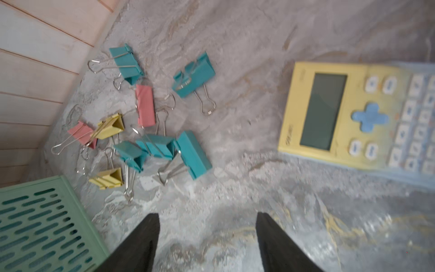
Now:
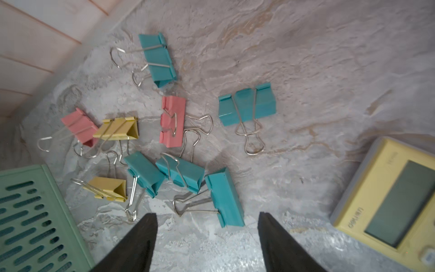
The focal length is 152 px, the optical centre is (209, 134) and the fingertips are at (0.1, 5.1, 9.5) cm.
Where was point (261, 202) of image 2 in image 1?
[223, 152]
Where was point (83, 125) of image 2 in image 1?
[84, 131]
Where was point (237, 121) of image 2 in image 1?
[190, 90]
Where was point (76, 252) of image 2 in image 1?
[92, 242]
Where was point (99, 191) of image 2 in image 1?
[100, 179]
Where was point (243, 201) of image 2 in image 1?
[209, 156]
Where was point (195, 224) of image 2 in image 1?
[177, 188]
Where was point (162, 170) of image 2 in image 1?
[143, 148]
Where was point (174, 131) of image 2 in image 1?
[147, 113]
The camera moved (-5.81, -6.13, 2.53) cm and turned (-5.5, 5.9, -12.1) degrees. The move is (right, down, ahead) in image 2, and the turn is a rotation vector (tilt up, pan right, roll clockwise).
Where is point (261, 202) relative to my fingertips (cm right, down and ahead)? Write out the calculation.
In image 1: (223, 152)
Lens distortion: small
Without the rotation = (223, 152) rotated by (5.5, -5.9, 12.1) degrees = (205, 138)
Parallax in y = 138 − 202 = -64 px
Pixels from centre = 138 − 134 = 4 px
Depth = (focal length × move down − pixels from centre × move ahead) ÷ parallax = (152 × (-6.13) − 4 × 2.53) ÷ (-64) = (-931.76 − 10.12) ÷ (-64) = -941.88 ÷ (-64) = 14.7 cm
Right of the camera ≈ 5.0 cm
Down from the camera ≈ 6.2 cm
Offset = (right, down, depth) − fingertips = (5.0, 6.2, 14.7) − (0.1, 5.1, 9.5) = (4.9, 1.1, 5.2) cm
Would the fingertips close on that exact spot? no
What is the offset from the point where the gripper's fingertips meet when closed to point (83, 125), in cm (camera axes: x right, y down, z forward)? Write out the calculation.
In image 1: (84, 131)
Lens distortion: small
Without the rotation = (84, 131) rotated by (5.5, -5.9, 12.1) degrees = (59, 84)
Parallax in y = 84 − 125 = -41 px
Pixels from centre = 84 − 134 = -50 px
Depth = (focal length × move down − pixels from centre × move ahead) ÷ parallax = (152 × (-6.13) − (-50) × 2.53) ÷ (-41) = (-931.76 − (-126.5)) ÷ (-41) = -805.26 ÷ (-41) = 19.6 cm
Right of the camera = (x − centre x) × depth ÷ focal length = (83 − 209) × 19.6 ÷ 152 = -16.2 cm
Down from the camera = (y − centre y) × depth ÷ focal length = (125 − 134) × 19.6 ÷ 152 = -1.2 cm
Offset = (right, down, depth) − fingertips = (-16.2, -1.2, 19.6) − (0.1, 5.1, 9.5) = (-16.3, -6.3, 10.1) cm
Would the fingertips close on that exact spot? no
